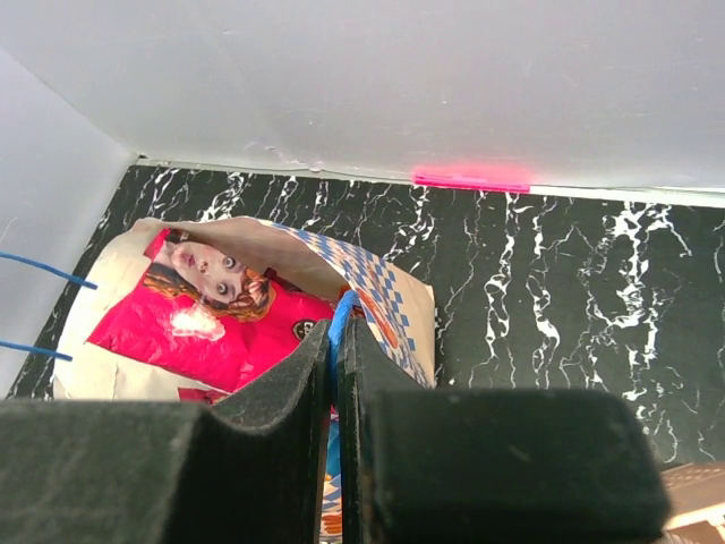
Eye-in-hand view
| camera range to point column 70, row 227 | 79.7 centimeters |
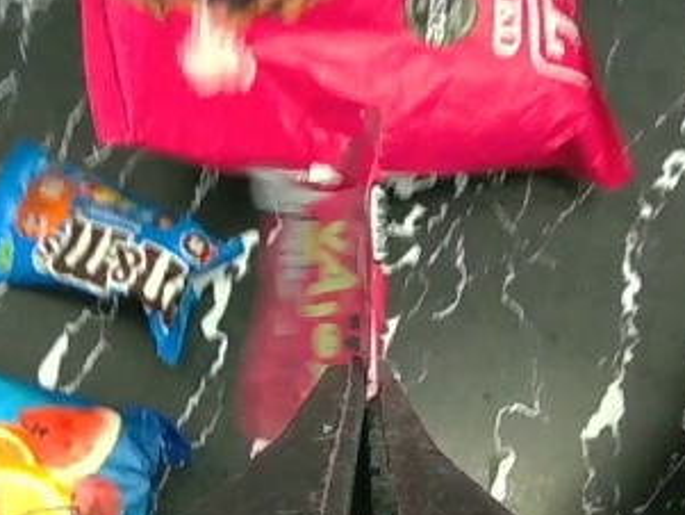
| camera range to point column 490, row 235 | 41.0 centimeters |
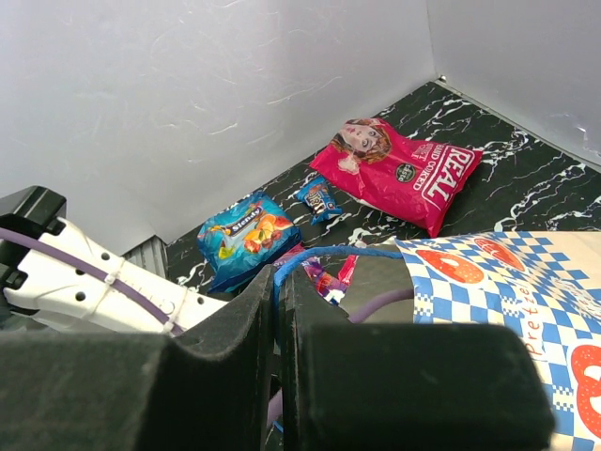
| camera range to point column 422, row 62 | 80.7 centimeters |
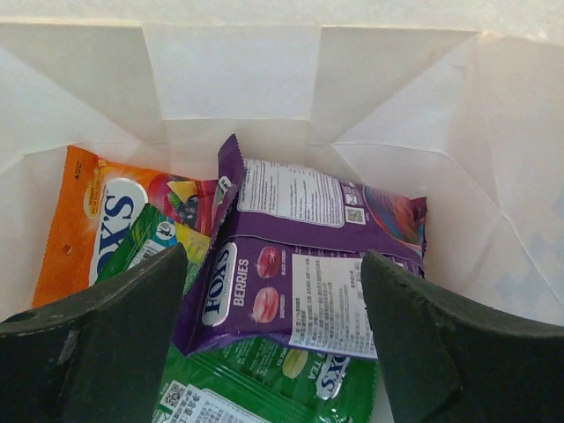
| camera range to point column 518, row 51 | 17.4 centimeters |
